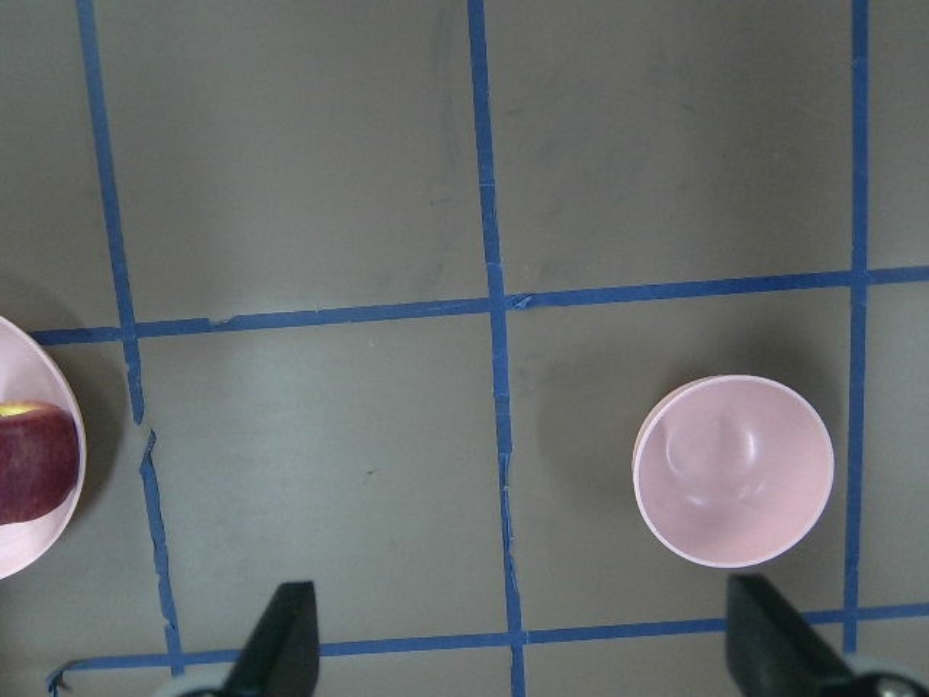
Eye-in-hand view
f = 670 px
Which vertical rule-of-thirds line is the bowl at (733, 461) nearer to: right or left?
right
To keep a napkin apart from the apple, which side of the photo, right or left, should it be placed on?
right
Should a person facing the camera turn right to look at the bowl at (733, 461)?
no
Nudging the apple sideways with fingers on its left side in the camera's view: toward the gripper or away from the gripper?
toward the gripper
